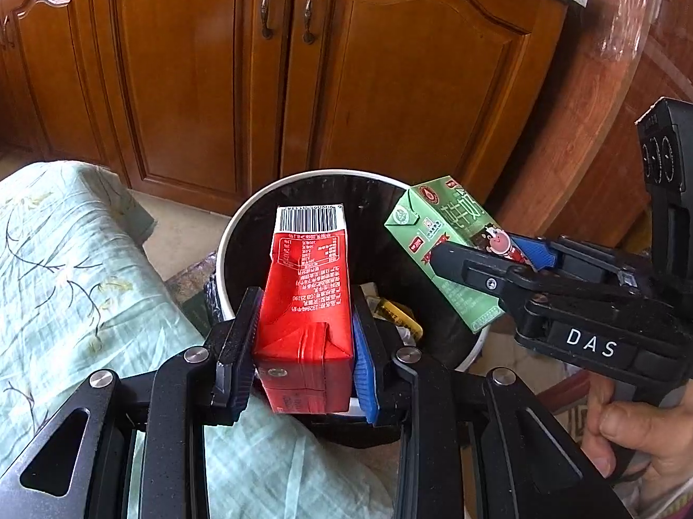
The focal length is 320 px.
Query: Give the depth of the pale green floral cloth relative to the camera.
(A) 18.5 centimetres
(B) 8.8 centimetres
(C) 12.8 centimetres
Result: (A) 18.5 centimetres
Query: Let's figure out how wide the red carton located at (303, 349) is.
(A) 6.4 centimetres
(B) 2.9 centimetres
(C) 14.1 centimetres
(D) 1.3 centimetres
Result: (B) 2.9 centimetres
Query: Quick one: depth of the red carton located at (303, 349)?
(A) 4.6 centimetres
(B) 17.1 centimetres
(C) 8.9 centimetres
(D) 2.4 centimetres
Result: (C) 8.9 centimetres
